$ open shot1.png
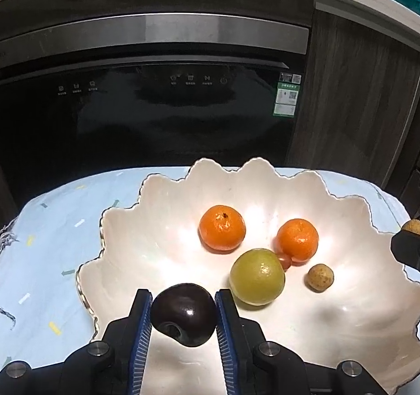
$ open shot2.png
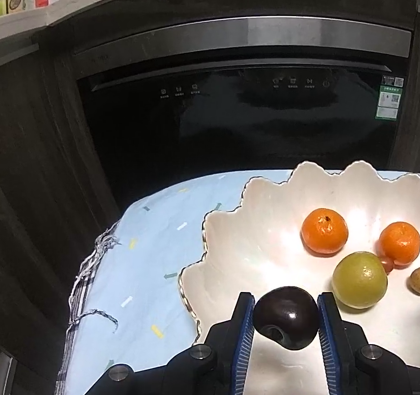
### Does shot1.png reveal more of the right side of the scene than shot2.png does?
Yes

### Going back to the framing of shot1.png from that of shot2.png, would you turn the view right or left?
Right

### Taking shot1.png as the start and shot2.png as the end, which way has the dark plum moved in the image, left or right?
Right

